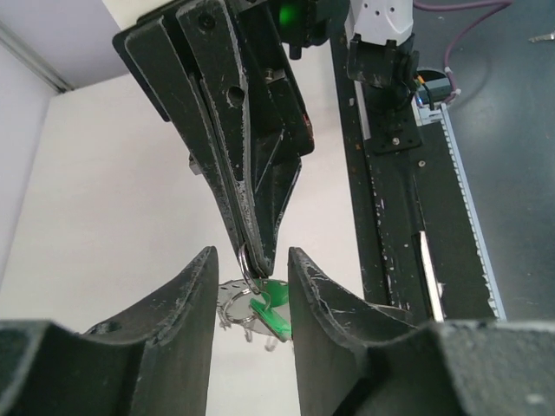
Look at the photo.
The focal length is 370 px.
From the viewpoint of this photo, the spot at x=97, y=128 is 819 mm away.
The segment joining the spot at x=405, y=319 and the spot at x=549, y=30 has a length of 502 mm.
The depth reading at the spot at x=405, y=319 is 496 mm.
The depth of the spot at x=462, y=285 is 492 mm.
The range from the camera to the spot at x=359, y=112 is 648 mm.
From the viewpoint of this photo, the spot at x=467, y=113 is 585 mm away.
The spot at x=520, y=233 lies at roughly 498 mm from the camera.
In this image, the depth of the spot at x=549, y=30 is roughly 600 mm.
